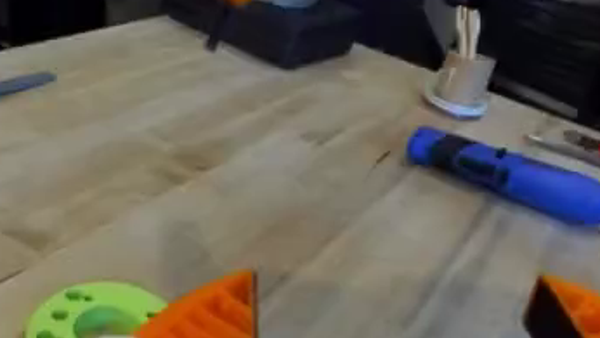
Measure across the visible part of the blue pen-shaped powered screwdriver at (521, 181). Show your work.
True span ~ 4.4 cm
Endpoints: (514, 200), (530, 158)
Span in the image = sqrt((530 - 514)**2 + (200 - 158)**2) = 45 px
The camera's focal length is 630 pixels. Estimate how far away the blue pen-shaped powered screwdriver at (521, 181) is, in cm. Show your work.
Depth = focal length * true span / span in the image = 630 * 4.4 / 45 = 61.6 cm
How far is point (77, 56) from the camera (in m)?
0.740
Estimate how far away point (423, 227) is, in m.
0.564
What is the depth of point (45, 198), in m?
0.496
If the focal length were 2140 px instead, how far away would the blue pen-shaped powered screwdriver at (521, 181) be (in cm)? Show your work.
Depth = focal length * true span / span in the image = 2140 * 4.4 / 45 = 209.2 cm
